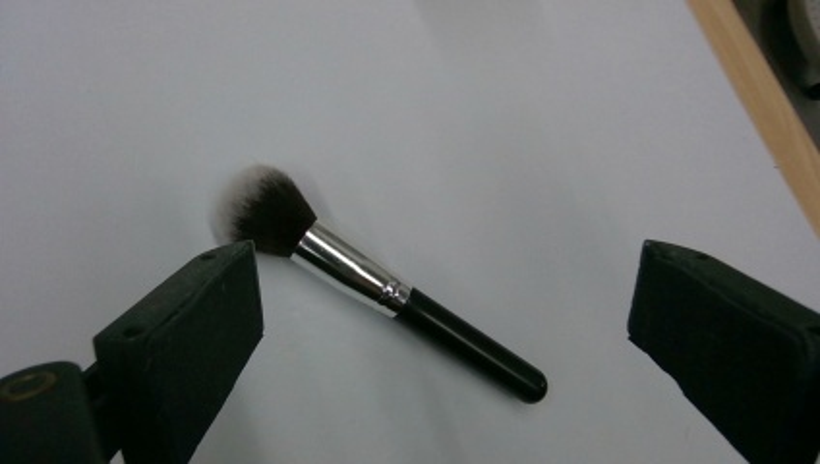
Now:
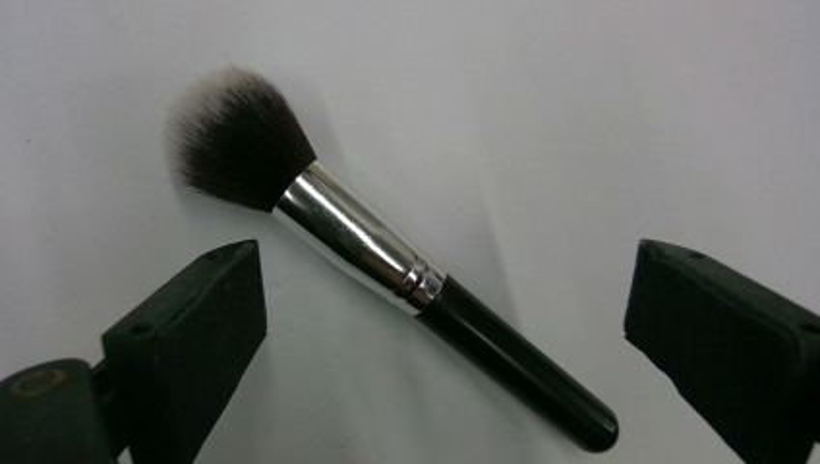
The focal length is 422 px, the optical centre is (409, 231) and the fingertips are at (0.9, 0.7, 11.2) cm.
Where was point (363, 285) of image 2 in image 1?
[356, 299]
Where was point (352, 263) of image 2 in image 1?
[347, 284]
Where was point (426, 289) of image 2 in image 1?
[399, 296]
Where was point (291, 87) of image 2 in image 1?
[295, 175]
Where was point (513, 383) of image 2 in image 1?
[468, 357]
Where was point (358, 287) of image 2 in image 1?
[352, 302]
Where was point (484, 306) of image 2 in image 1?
[441, 305]
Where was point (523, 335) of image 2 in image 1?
[469, 323]
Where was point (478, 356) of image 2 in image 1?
[441, 341]
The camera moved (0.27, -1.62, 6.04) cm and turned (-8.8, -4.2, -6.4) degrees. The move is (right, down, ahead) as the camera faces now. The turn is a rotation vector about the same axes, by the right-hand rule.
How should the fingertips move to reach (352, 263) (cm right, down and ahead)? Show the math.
Match in image 1: (347, 284)
Lens distortion: small
Without the rotation = (347, 284) rotated by (8.8, 4.2, 6.4) degrees = (377, 213)
Disparity in y = 213 - 263 = -50 px
Pixels from centre = 213 - 231 = -18 px
Depth = (focal length * move down - pixels from centre * move ahead) / disparity = (422 * (-1.62) - (-18) * 6.04) / (-50) = (-683.64 - (-108.72)) / (-50) = -574.92 / (-50) = 11.5 cm
Right of the camera = (x - centre x) * depth / focal length = (352 - 409) * 11.5 / 422 = -1.6 cm
Down from the camera = (y - centre y) * depth / focal length = (263 - 231) * 11.5 / 422 = 0.9 cm
From the fingertips = (right, down, depth) - fingertips = (-1.6, 0.9, 11.5) - (0.9, 0.7, 11.2) = (-2.5, 0.2, 0.3) cm
Between the fingers? maybe
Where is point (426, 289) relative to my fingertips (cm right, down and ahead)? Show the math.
Match in image 1: (399, 296)
Lens distortion: small
Without the rotation = (399, 296) rotated by (8.8, 4.2, 6.4) degrees = (426, 231)
Disparity in y = 231 - 289 = -58 px
Pixels from centre = 231 - 231 = 0 px
Depth = (focal length * move down - pixels from centre * move ahead) / disparity = (422 * (-1.62) - 0 * 6.04) / (-58) = (-683.64 - 0) / (-58) = -683.64 / (-58) = 11.8 cm
Right of the camera = (x - centre x) * depth / focal length = (426 - 409) * 11.8 / 422 = 0.5 cm
Down from the camera = (y - centre y) * depth / focal length = (289 - 231) * 11.8 / 422 = 1.6 cm
From the fingertips = (right, down, depth) - fingertips = (0.5, 1.6, 11.8) - (0.9, 0.7, 11.2) = (-0.4, 0.9, 0.6) cm
Between the fingers? maybe
